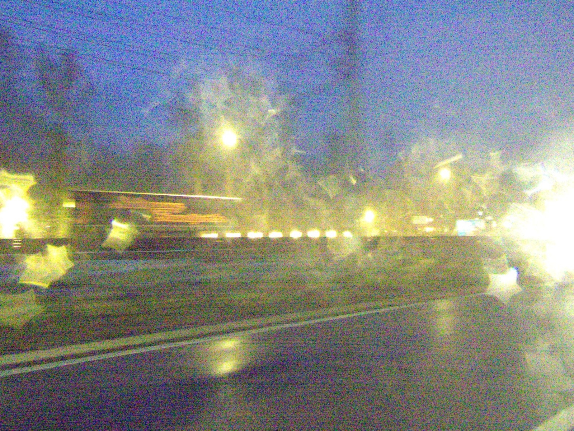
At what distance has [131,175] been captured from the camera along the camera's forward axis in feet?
149

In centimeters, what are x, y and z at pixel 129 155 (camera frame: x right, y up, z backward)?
(-2004, 731, -4428)

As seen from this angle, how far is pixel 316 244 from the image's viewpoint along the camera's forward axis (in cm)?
1251

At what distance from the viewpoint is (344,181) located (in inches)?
492

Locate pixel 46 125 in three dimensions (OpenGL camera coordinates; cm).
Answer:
(-2286, 816, -3283)

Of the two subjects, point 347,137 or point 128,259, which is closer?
point 128,259

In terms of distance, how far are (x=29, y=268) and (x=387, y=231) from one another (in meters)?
26.1

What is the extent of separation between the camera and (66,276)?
654 cm

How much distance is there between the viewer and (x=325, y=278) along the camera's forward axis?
7595 millimetres

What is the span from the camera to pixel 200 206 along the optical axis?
99.6 feet

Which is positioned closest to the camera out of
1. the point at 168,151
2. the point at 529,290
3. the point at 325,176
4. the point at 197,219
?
the point at 529,290

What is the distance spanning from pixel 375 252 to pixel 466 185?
31.1 meters

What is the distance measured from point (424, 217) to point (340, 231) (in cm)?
3359

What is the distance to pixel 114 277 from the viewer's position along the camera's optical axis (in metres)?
6.64

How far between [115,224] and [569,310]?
1068 inches

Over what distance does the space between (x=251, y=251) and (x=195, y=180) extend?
3107cm

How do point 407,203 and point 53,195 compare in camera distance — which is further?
point 407,203

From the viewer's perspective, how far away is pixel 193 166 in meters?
39.9

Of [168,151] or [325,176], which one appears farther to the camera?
[168,151]

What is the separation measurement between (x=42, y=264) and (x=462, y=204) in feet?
128

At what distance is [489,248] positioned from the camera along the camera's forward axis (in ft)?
52.7

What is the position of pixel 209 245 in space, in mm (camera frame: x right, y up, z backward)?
(-2258, -844, -10149)

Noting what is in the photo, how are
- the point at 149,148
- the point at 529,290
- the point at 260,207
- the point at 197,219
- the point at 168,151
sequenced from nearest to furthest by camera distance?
the point at 529,290 → the point at 197,219 → the point at 168,151 → the point at 149,148 → the point at 260,207
